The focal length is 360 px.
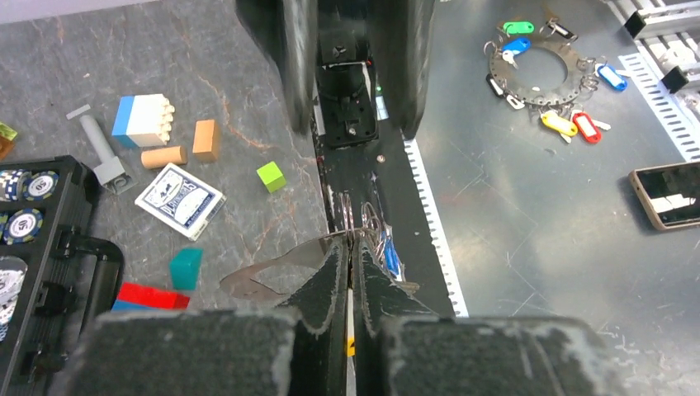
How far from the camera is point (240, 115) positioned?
506mm

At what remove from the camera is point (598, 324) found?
1.255 feet

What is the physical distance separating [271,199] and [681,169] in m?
0.514

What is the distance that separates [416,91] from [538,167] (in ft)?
1.389

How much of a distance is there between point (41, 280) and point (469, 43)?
0.622 metres

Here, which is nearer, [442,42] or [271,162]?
[271,162]

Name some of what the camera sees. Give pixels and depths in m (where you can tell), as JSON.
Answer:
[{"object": "keys", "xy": [390, 257], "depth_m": 0.409}, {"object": "thin silver keyring", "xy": [347, 215]}]

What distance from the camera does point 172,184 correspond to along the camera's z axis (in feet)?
1.453

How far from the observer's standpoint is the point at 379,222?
436mm

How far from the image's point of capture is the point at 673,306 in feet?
1.274

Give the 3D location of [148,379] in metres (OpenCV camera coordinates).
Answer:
(-0.018, 0.015, 0.030)

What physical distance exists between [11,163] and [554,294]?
64.6cm

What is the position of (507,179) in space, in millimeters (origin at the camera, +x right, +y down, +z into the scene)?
(194, -25, 456)

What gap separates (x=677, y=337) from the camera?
0.376 metres

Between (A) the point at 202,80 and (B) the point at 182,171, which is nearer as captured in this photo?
(B) the point at 182,171

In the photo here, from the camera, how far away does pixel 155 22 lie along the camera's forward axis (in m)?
0.587

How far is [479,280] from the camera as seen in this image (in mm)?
405

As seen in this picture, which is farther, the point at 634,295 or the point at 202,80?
the point at 202,80
